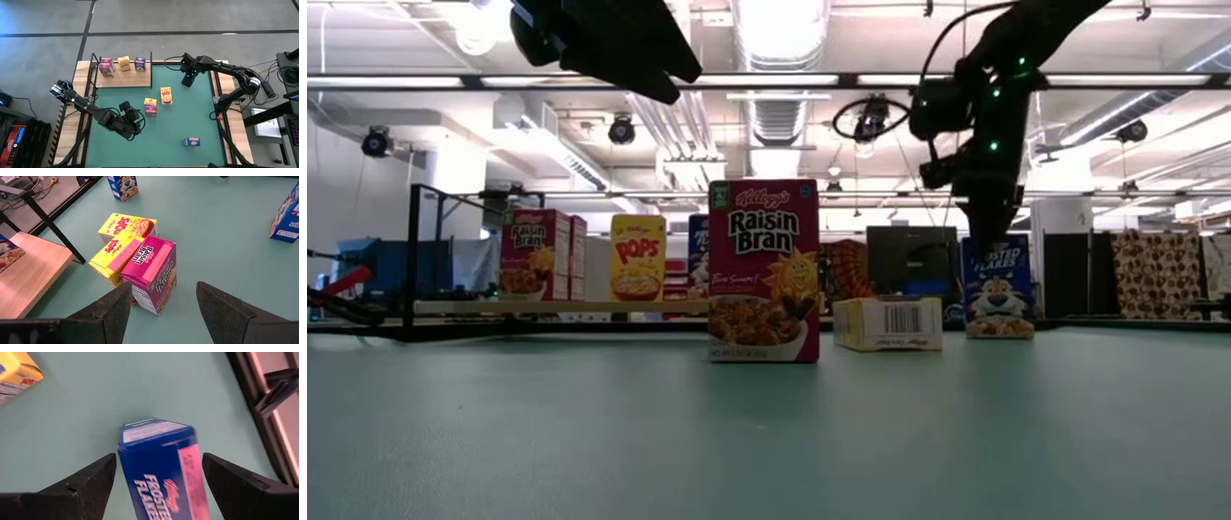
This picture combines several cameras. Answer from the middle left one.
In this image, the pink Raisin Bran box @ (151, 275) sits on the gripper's left.
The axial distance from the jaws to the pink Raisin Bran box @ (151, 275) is 6 centimeters.
